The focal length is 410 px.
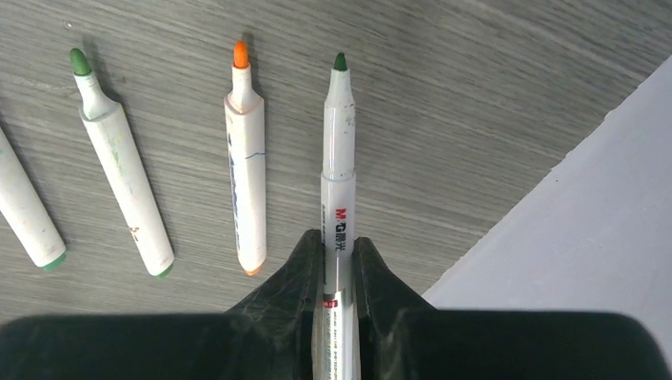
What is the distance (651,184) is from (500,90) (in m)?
0.076

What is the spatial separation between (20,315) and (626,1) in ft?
1.057

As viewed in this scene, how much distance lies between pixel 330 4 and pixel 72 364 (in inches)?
4.27

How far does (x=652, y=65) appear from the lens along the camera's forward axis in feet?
0.432

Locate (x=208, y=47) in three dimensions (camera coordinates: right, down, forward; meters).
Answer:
(-0.038, -0.043, 0.125)

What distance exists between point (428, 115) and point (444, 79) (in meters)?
0.015

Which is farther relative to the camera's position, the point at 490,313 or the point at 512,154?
the point at 512,154

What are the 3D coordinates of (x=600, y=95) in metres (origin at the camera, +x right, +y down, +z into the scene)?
(0.092, -0.033, 0.140)

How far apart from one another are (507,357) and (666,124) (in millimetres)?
160

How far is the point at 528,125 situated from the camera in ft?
0.485

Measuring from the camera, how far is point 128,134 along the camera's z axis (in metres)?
0.143

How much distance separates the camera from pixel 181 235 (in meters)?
0.190

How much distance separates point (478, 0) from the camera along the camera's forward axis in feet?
0.379

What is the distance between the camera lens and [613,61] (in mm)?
130

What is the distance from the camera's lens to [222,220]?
182 mm

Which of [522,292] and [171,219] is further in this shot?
[522,292]

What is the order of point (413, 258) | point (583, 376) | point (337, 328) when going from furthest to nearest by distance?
point (413, 258)
point (337, 328)
point (583, 376)

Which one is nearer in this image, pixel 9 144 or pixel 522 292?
pixel 9 144

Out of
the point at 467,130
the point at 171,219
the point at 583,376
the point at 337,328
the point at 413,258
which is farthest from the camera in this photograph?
the point at 413,258

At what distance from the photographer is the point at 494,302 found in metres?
0.225

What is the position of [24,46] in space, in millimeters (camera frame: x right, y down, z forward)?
(-92, -42, 123)

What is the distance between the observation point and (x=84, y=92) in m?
0.127
